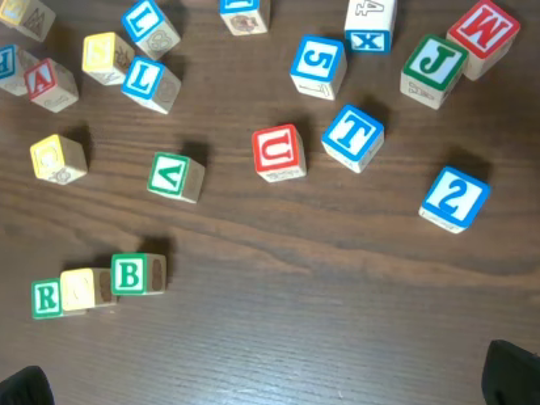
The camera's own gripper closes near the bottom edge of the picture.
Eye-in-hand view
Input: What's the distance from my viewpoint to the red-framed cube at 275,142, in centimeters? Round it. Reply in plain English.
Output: It's about 29 centimeters away.
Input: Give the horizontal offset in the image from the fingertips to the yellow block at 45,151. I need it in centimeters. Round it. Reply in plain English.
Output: Probably 17 centimeters to the left.
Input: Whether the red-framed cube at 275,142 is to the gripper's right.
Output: Yep
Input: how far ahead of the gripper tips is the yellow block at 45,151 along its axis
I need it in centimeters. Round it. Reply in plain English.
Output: Approx. 27 centimeters.
